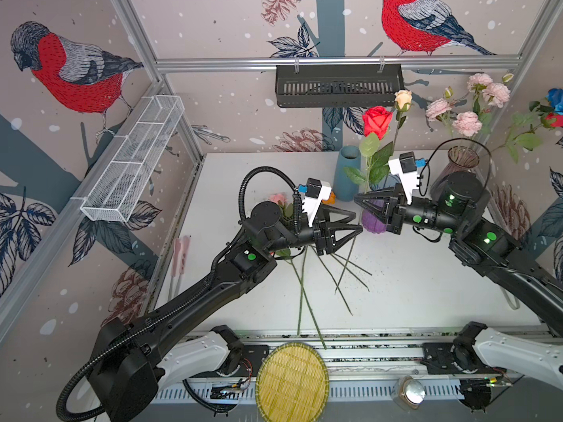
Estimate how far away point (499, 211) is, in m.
1.11
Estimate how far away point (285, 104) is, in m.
0.95
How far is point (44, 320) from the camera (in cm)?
59.9
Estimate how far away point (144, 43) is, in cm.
89.2
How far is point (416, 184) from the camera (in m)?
0.55
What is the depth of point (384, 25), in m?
0.91
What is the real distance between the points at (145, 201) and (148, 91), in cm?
36.4
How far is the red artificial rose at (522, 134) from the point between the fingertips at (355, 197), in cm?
56.7
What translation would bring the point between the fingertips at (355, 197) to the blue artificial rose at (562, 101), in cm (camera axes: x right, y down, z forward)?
54.1, -23.6, 13.2
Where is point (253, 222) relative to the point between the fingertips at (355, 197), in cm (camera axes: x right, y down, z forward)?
-19.4, 4.0, -7.3
